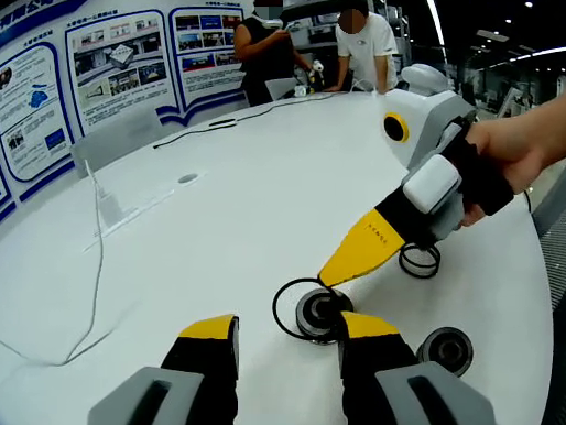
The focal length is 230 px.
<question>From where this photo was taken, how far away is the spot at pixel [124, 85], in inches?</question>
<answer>Roughly 55.1 in from the viewpoint.</answer>
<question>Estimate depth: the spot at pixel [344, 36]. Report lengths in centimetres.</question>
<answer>It's 118.4 cm away.</answer>
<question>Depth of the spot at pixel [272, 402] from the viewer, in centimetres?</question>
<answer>Close to 11.5 cm.</answer>
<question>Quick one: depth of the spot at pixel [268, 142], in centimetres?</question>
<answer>The depth is 56.1 cm.</answer>
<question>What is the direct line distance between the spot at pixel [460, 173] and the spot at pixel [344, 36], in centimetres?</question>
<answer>I get 159.0 cm.</answer>
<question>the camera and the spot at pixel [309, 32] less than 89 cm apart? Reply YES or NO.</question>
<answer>NO</answer>
